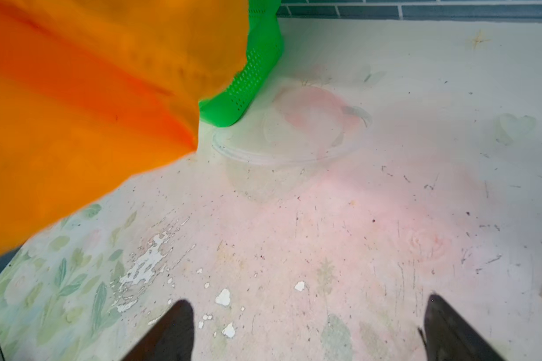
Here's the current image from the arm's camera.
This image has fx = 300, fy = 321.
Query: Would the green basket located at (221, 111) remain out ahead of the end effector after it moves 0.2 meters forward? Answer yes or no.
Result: yes
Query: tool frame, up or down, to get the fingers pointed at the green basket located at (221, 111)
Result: down
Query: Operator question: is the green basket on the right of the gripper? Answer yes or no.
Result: no
